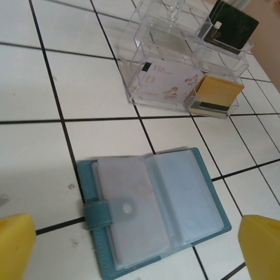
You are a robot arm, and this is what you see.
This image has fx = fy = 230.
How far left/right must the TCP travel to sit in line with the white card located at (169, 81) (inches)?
1.8 in right
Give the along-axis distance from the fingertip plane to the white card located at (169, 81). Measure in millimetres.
240 mm
